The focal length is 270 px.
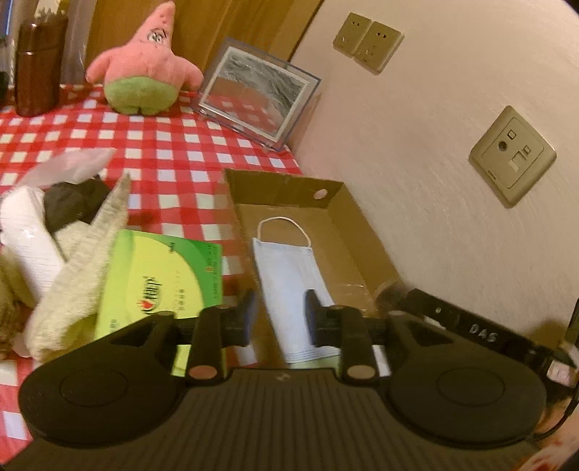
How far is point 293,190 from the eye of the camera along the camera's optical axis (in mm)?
422

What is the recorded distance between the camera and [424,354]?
0.199ft

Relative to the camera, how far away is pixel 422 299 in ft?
0.673

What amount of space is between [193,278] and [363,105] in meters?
0.388

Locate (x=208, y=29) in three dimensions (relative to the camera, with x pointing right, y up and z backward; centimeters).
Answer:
(-16.6, 45.3, -47.3)

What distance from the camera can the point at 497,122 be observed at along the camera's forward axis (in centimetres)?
22.1

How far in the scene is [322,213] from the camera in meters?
0.472

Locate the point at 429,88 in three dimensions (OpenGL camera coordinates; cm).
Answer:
(20.6, 19.7, -30.0)

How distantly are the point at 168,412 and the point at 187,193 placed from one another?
0.365 m

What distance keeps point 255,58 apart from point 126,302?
50.0cm

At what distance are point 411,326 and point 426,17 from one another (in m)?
0.448

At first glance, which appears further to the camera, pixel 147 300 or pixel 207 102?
pixel 207 102

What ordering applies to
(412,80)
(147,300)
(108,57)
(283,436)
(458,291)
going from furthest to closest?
1. (108,57)
2. (412,80)
3. (458,291)
4. (147,300)
5. (283,436)

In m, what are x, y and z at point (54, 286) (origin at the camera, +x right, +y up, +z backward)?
(-0.194, -0.048, -0.166)

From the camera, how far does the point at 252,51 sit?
1.507 feet

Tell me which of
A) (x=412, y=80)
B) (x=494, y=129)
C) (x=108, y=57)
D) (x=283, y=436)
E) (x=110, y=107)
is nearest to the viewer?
(x=283, y=436)

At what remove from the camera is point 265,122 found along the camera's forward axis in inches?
20.45

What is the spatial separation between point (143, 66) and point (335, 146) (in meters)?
0.386

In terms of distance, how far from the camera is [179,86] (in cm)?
45.5

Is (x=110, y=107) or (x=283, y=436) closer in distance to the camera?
(x=283, y=436)

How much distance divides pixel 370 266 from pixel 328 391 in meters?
0.367

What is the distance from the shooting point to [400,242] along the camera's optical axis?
0.359 metres

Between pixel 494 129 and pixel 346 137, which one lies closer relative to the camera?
pixel 494 129
